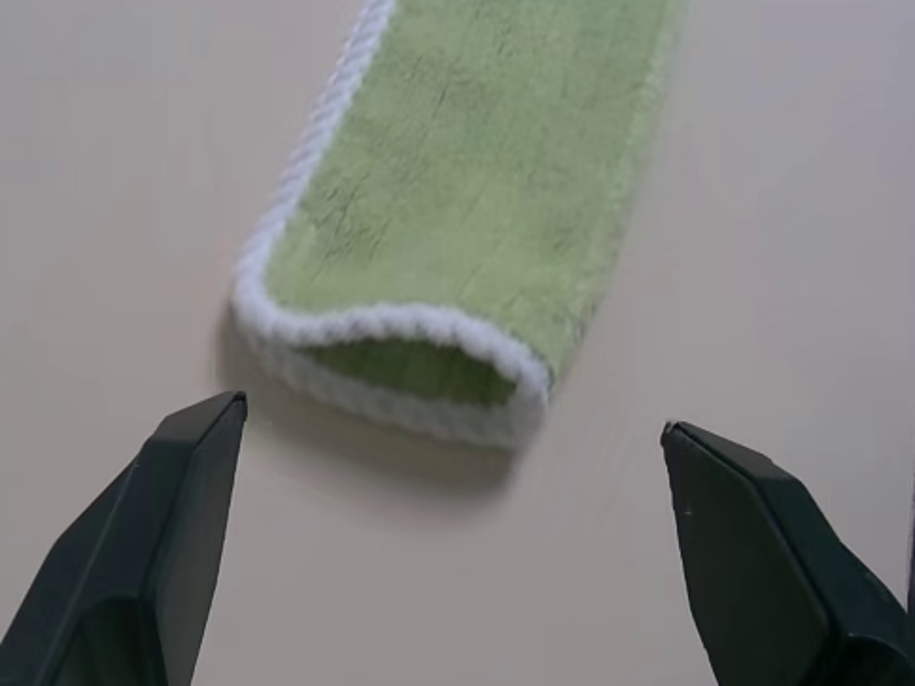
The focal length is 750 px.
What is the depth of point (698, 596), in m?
0.110
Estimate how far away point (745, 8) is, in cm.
27.0
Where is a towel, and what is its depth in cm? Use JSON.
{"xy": [424, 269], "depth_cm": 20.1}
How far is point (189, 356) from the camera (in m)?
0.218
